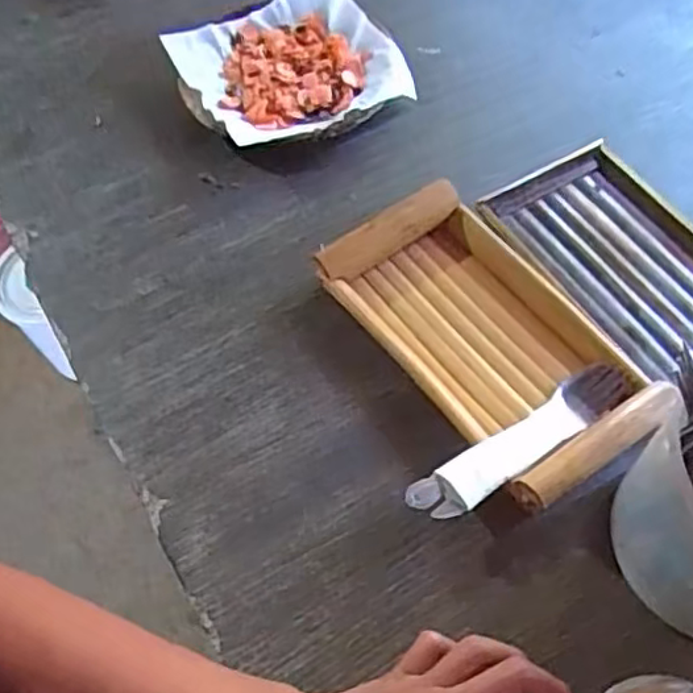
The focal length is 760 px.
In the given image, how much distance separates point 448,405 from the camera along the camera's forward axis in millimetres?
534

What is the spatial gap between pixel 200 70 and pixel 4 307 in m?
0.963

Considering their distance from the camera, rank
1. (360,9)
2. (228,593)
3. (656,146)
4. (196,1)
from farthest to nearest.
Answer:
(196,1), (360,9), (656,146), (228,593)

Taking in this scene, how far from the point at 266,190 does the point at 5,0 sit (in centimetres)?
37.6

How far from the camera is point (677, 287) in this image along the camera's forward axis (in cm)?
59.7

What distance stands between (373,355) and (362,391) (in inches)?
1.14

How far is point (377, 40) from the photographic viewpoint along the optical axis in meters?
0.726

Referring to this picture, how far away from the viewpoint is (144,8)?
2.662ft

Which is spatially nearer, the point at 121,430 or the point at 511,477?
the point at 511,477

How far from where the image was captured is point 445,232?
60.8 centimetres

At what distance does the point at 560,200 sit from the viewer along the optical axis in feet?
2.052

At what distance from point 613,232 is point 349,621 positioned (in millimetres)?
372

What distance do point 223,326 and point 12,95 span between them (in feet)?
1.112

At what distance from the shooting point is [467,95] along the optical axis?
716 mm

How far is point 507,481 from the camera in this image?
47.7 centimetres

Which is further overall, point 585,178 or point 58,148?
point 58,148

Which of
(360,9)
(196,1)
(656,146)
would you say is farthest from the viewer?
(196,1)

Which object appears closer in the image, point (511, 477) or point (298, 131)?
point (511, 477)

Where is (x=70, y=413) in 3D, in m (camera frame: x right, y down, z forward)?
(-0.597, 0.149, 1.642)

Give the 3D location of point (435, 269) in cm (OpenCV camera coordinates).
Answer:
(6.9, -5.8, 59.9)

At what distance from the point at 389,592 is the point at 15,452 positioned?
4.543ft

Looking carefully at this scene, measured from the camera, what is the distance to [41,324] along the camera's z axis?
1521 mm

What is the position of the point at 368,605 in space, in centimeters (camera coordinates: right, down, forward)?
(1.4, 16.4, 46.8)
